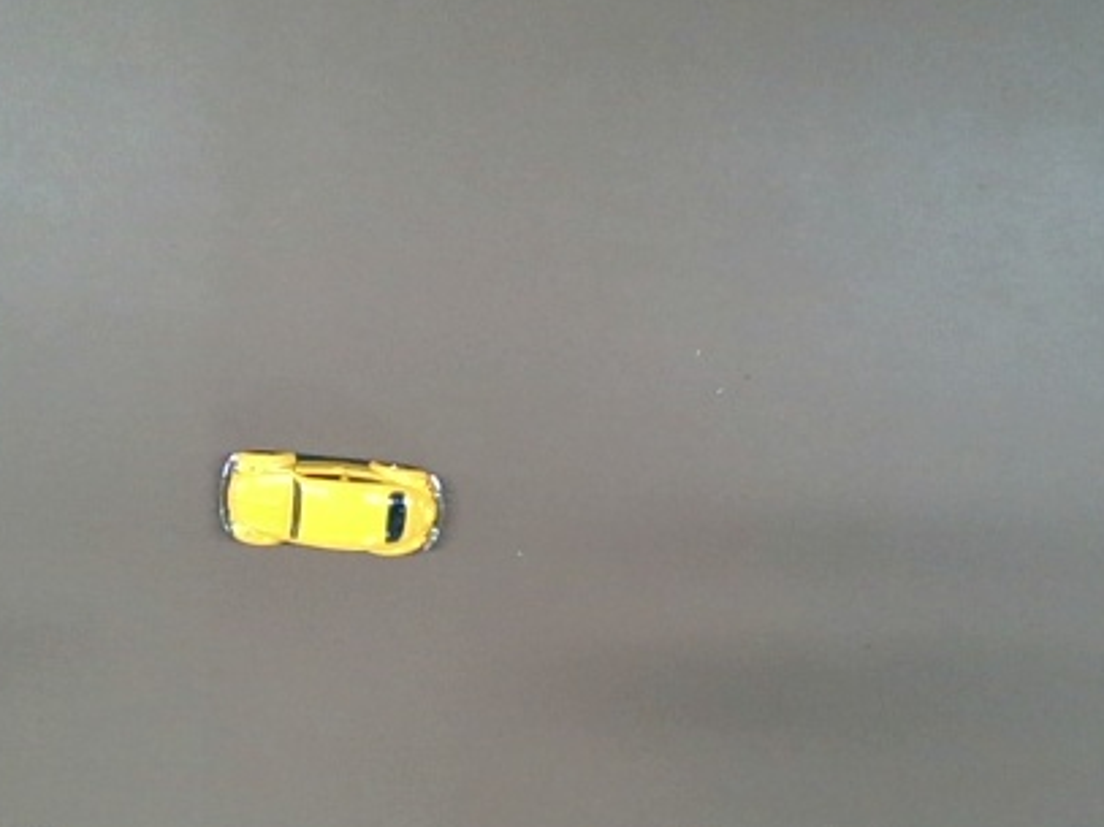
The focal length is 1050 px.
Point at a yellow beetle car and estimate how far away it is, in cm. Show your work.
Position in the image: (283, 497)
Endpoints: (220, 494), (441, 512)
Span in pixels = √((441 − 220)² + (512 − 494)²) = 222 px
Real span ≈ 11.2 cm
Distance from the camera = focal length × real span ÷ span in pixels = 1050 × 11.2 ÷ 222 = 53.0 cm
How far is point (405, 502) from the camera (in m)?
0.519
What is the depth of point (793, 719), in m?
0.573
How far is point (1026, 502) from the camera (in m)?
0.555
